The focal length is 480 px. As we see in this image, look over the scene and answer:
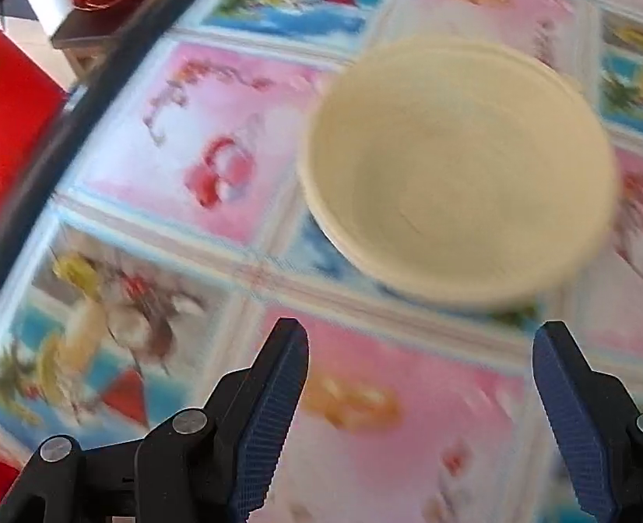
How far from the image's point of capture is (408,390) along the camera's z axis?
202 millimetres

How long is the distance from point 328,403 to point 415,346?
46 millimetres

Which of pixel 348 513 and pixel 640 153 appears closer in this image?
pixel 348 513

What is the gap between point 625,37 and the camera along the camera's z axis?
0.28 metres

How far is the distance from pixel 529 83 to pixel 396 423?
0.18m

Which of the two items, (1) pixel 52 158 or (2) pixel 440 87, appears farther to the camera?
(1) pixel 52 158

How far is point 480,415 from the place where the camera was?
0.19 metres

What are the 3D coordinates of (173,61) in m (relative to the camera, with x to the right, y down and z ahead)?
(-0.106, -0.132, 0.299)

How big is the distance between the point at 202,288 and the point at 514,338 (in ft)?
0.49

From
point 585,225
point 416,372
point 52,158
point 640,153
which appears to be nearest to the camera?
point 585,225

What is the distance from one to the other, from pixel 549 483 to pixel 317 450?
10.2cm

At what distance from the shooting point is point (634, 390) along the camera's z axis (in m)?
0.19

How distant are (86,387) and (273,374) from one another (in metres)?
0.16

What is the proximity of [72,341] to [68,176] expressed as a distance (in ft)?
0.34

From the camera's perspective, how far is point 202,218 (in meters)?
0.25

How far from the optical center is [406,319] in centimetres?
21.4

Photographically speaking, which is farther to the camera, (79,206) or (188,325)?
(79,206)

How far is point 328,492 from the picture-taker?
18.9 cm

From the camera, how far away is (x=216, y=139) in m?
0.27

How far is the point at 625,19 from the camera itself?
0.28 meters

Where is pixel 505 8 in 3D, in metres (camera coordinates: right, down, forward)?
(0.128, -0.184, 0.295)

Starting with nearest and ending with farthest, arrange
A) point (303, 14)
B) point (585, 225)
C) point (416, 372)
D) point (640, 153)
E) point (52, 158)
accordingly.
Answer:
point (585, 225)
point (416, 372)
point (640, 153)
point (52, 158)
point (303, 14)

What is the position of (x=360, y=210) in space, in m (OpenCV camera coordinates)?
(0.019, -0.025, 0.231)
